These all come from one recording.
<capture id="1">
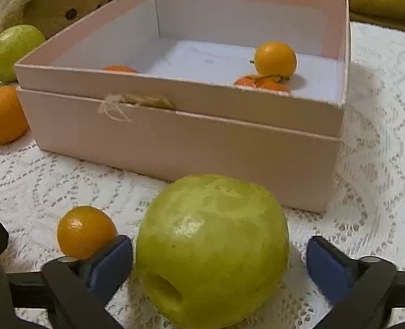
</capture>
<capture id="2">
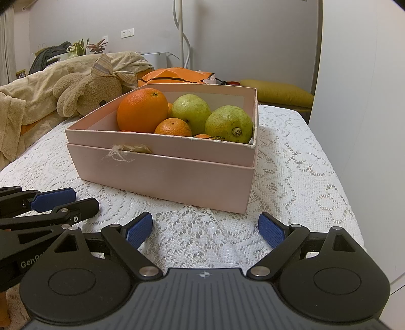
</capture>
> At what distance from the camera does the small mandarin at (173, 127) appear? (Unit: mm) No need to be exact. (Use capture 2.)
218 millimeters or so.
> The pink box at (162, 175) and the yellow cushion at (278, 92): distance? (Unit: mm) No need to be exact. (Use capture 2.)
It's about 1375 millimeters.
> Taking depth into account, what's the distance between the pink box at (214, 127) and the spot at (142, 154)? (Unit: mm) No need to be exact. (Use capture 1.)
Around 51 millimeters.
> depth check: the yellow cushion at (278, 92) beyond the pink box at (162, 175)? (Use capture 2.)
yes
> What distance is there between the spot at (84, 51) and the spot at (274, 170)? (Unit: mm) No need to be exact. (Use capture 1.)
~180 millimeters
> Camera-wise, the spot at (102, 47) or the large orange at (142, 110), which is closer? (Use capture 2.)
The nearer one is the large orange at (142, 110).
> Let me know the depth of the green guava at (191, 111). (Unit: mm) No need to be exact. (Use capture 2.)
I'd say 240 millimeters.
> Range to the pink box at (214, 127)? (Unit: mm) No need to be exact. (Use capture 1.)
Depth: 165 millimeters.
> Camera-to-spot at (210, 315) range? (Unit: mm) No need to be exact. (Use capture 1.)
Its depth is about 101 millimeters.
